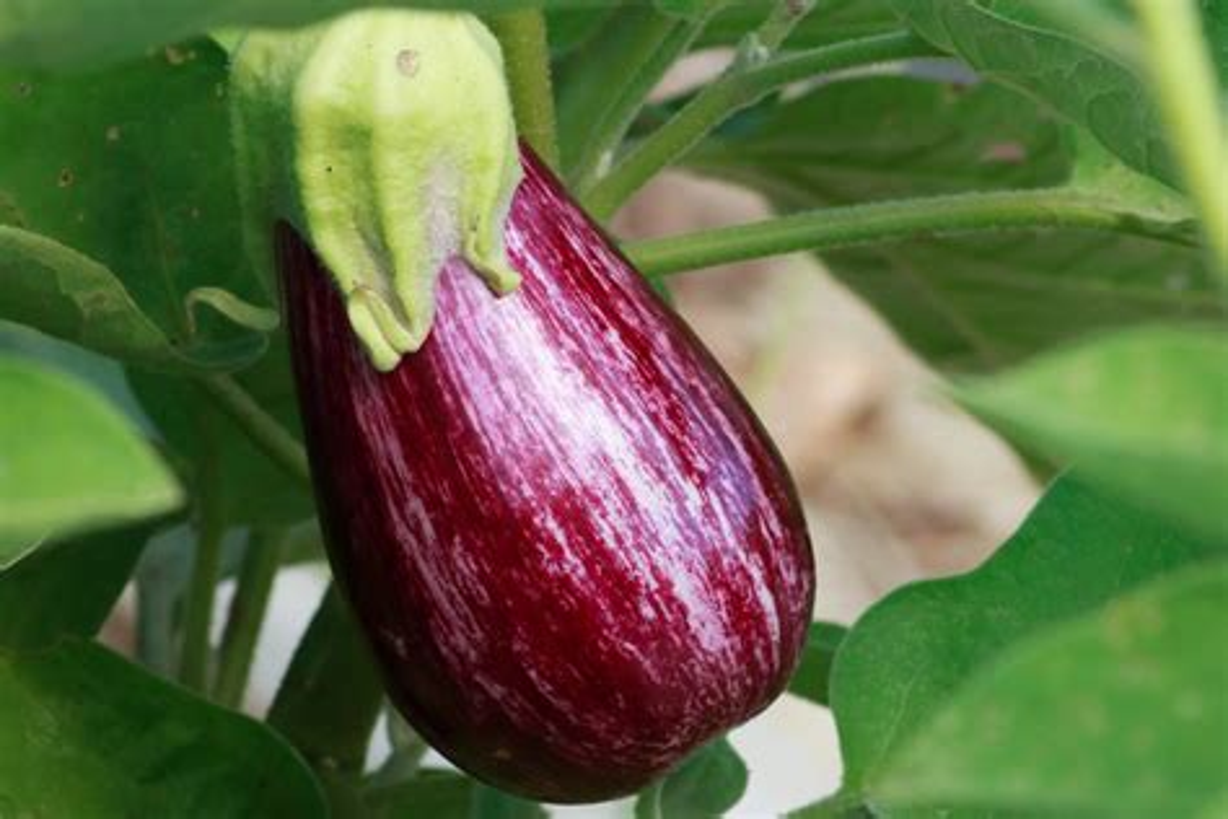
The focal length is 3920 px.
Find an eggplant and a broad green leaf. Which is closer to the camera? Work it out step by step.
Eggplant: pixel (550, 511), depth ~ 71.2 cm
Broad green leaf: pixel (967, 270), depth ~ 107.8 cm
Comparison: 71.2 < 107.8
Answer: eggplant
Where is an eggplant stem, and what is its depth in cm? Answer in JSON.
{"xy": [897, 229], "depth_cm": 81.8}
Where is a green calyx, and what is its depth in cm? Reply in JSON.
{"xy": [379, 159], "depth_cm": 67.9}
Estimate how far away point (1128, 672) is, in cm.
50.4
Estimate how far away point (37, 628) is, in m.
0.87
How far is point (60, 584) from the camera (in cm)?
88.2
